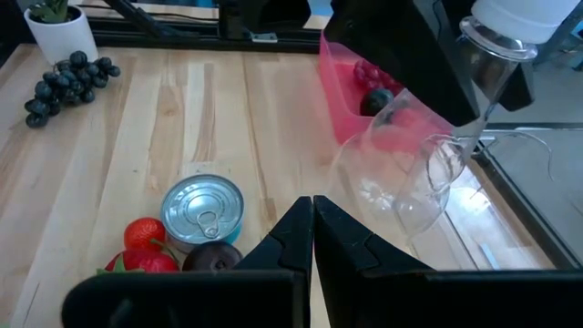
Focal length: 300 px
Q: Quick one: depth of the spot at pixel (541, 96)?
A: 94.2 inches, roughly.
Q: Quick one: depth of the spot at pixel (99, 239)?
A: 12.1 inches, roughly.
Q: Quick one: depth of the spot at pixel (508, 82)?
A: 5.6 inches, roughly.
Q: Quick one: depth of the spot at pixel (570, 240)?
A: 14.7 inches, roughly.
Q: Quick one: depth of the spot at pixel (308, 44)?
A: 23.9 inches, roughly.
Q: Quick one: depth of the spot at pixel (235, 165)?
A: 15.7 inches, roughly.
Q: What depth would a depth sensor at the camera report for the spot at pixel (165, 63)?
A: Roughly 20.7 inches.
